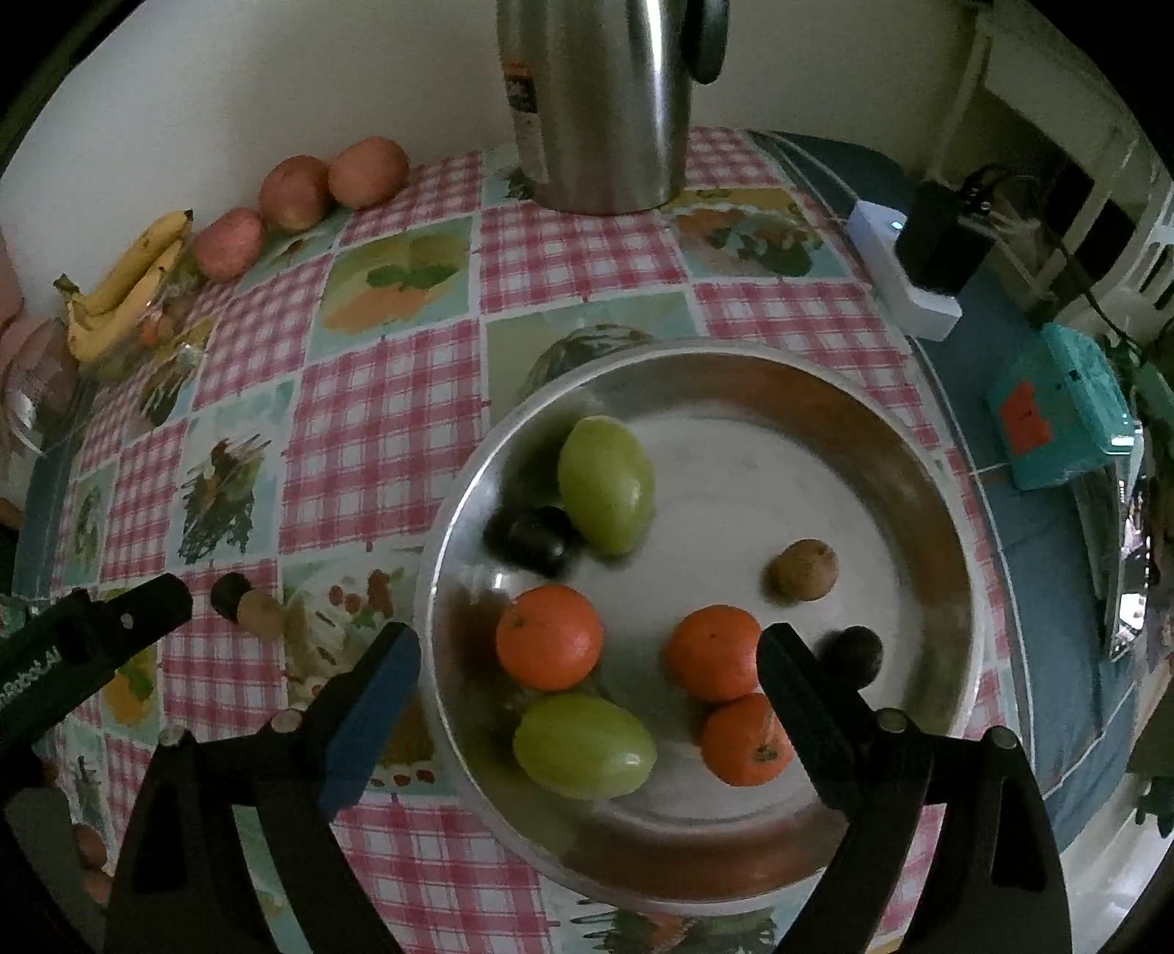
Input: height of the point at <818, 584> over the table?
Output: Approx. 0.022 meters.
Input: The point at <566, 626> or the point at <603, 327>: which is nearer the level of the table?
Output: The point at <603, 327>.
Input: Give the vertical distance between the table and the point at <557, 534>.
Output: Approx. 0.018 meters.
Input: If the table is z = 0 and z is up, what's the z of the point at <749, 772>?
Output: Approx. 0.030 meters.
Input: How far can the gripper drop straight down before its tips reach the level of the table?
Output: Approx. 0.051 meters.
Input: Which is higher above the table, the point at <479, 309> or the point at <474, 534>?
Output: The point at <474, 534>.
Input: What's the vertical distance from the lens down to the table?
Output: Approx. 0.185 meters.
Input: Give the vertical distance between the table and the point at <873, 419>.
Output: Approx. 0.030 meters.
